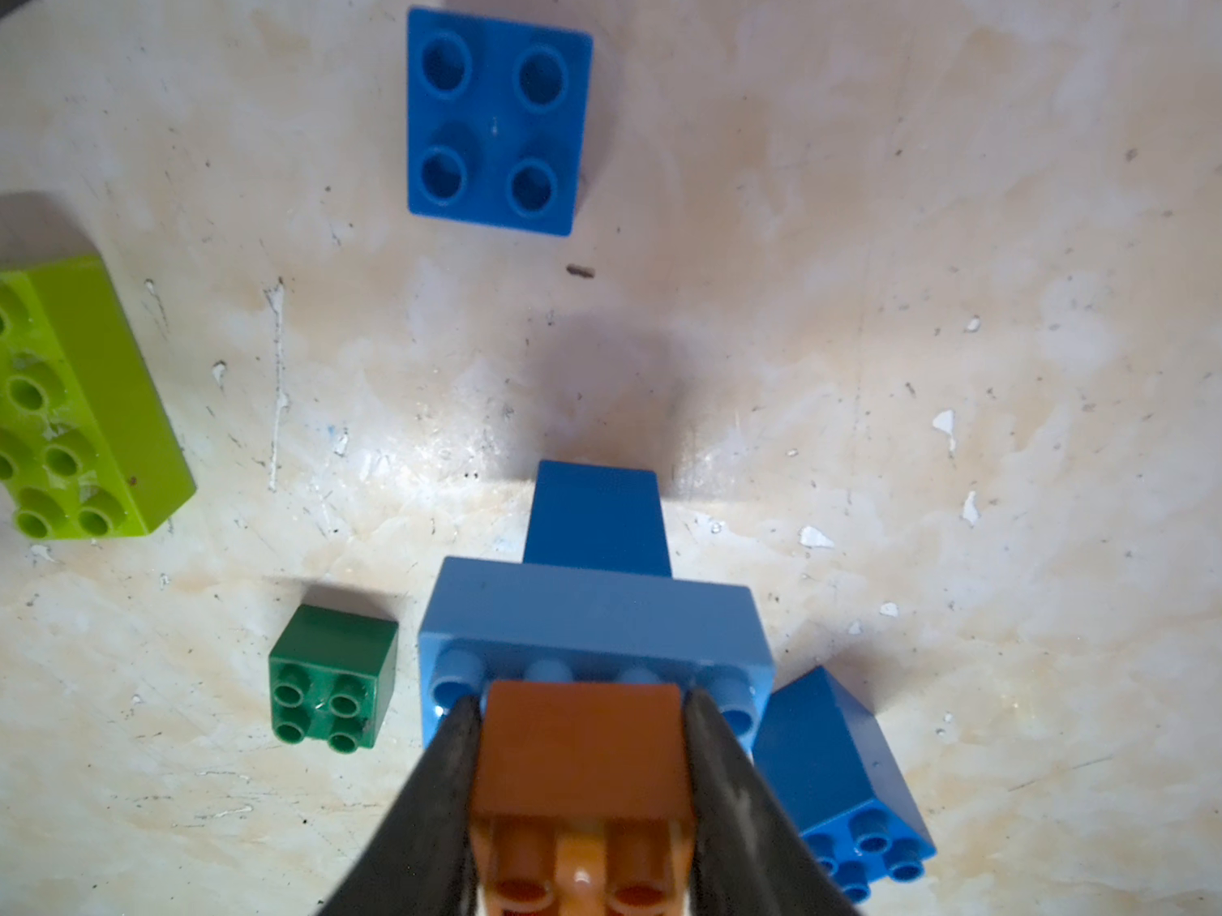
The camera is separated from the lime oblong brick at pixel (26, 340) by 11.8 centimeters.
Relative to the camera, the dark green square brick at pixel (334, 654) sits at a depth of 16.0 centimeters.
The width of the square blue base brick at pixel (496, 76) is 3.1 centimeters.
